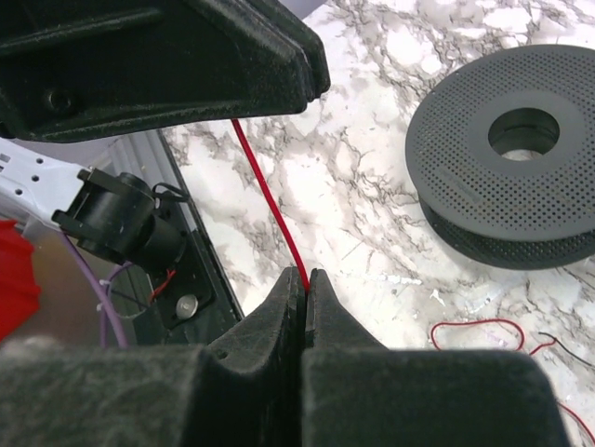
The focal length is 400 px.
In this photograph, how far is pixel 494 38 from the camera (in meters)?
0.465

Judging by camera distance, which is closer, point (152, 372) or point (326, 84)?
point (152, 372)

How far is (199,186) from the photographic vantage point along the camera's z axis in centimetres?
56.9

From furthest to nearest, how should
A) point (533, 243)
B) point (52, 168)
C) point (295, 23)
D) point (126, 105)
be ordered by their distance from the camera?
point (52, 168), point (533, 243), point (126, 105), point (295, 23)

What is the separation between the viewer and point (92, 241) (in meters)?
0.406

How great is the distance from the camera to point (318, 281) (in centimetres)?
12.7

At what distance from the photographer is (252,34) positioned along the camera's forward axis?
8.3cm

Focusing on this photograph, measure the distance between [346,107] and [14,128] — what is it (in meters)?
0.444

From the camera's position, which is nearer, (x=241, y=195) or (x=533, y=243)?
(x=533, y=243)

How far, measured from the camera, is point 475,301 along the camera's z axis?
0.346 meters

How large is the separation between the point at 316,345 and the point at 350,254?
0.348 metres

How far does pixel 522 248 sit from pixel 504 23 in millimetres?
295

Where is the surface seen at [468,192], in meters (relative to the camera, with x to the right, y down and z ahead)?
(0.141, -0.026, 0.324)

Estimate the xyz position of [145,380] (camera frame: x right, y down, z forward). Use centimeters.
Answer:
(-1.2, 1.3, 3.3)

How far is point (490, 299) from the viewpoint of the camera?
34.1cm

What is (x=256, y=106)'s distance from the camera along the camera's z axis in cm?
9.2

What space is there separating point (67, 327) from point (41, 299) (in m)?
0.085

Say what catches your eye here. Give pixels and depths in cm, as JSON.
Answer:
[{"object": "black perforated spool", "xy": [577, 130], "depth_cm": 30.7}]
